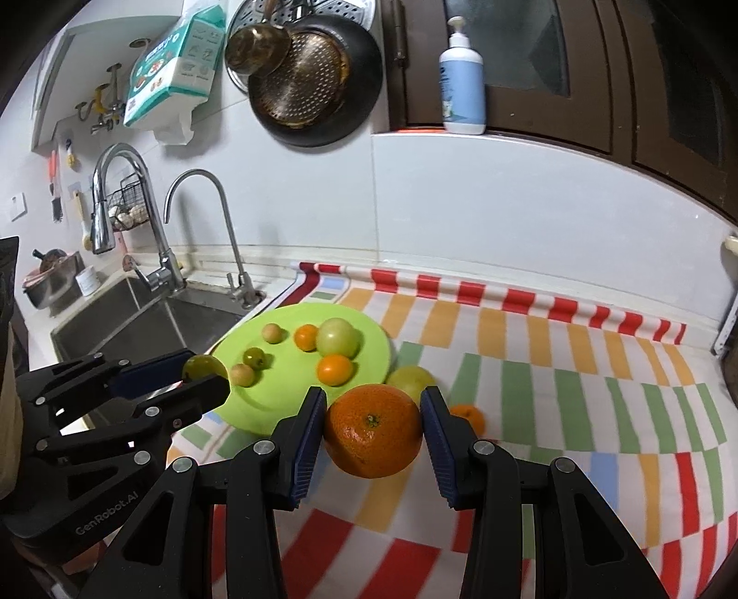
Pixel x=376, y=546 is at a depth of 0.161m.
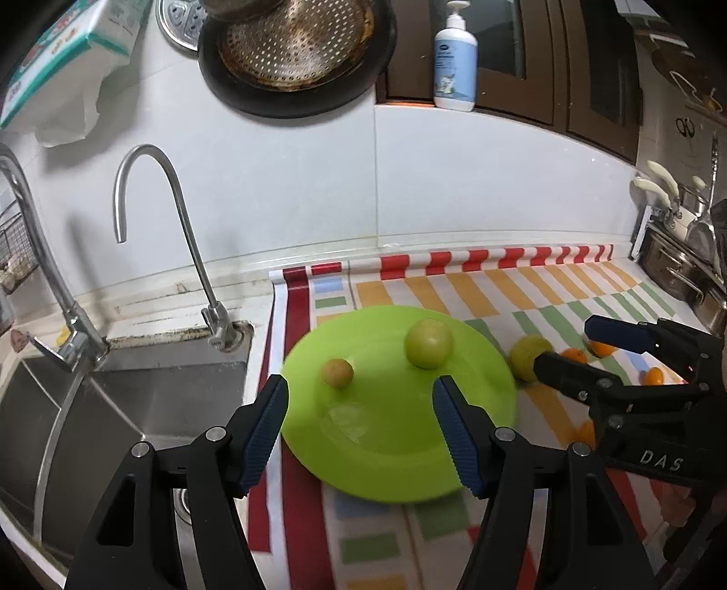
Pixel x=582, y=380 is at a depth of 0.097m.
